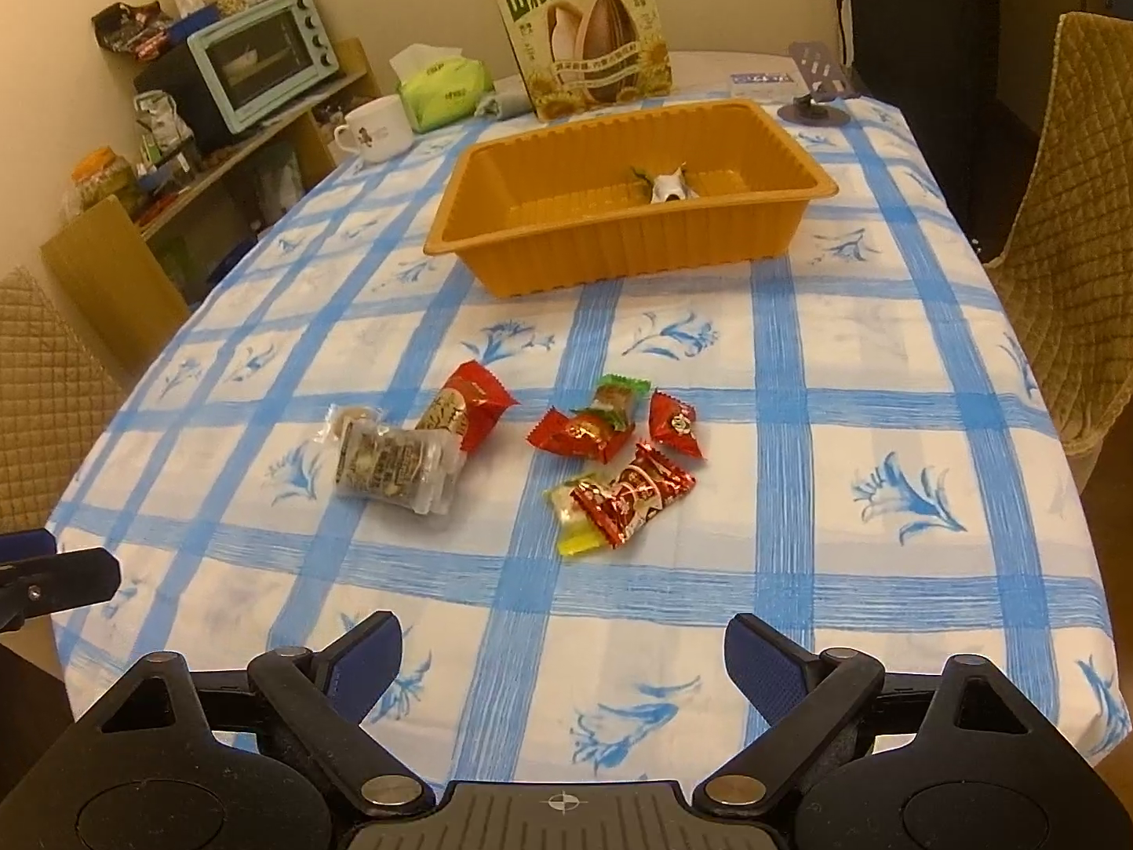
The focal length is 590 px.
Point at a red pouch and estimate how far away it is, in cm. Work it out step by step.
Position in the image: (470, 403)
Opposite edges: (441, 389), (491, 431)
Apparent size = √((491 − 441)² + (431 − 389)²) = 65 px
Real size ≈ 3.6 cm
Depth = focal length × real size ÷ apparent size = 590 × 3.6 ÷ 65 = 32.7 cm
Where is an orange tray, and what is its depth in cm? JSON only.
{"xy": [514, 211], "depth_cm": 50.2}
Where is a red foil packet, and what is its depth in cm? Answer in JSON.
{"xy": [649, 484], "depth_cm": 27.3}
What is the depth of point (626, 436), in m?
0.30
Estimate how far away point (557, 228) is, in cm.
34.0
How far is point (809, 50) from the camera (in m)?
0.48
